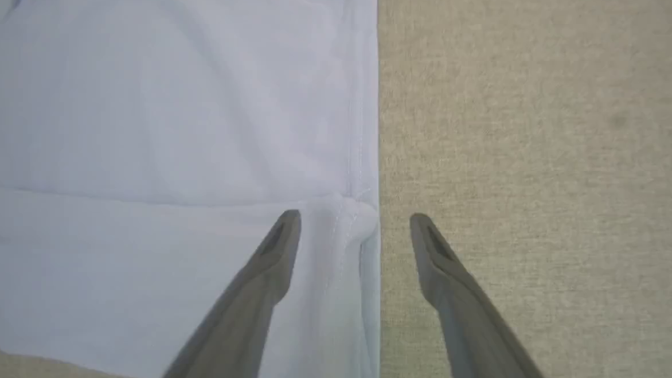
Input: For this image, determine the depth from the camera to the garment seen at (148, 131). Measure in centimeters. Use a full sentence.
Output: From the viewpoint of this photo, the garment seen at (148, 131) is 17 centimetres away.
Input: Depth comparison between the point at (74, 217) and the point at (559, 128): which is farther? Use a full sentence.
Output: Of the point at (74, 217) and the point at (559, 128), the one farther from the camera is the point at (74, 217).
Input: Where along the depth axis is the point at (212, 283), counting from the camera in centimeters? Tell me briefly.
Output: The point at (212, 283) sits 15 centimetres from the camera.
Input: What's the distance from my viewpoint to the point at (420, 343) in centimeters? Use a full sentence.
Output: Along the camera's viewing axis, the point at (420, 343) is 13 centimetres out.
